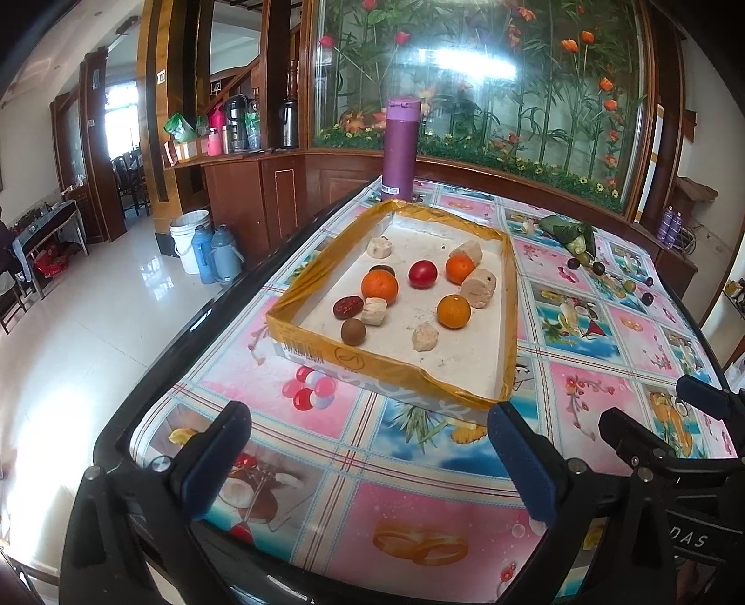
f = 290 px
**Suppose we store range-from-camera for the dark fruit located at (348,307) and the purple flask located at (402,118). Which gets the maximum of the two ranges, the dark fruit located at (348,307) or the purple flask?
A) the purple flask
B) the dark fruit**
A)

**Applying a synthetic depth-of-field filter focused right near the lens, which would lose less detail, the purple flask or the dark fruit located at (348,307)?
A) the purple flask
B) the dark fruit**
B)

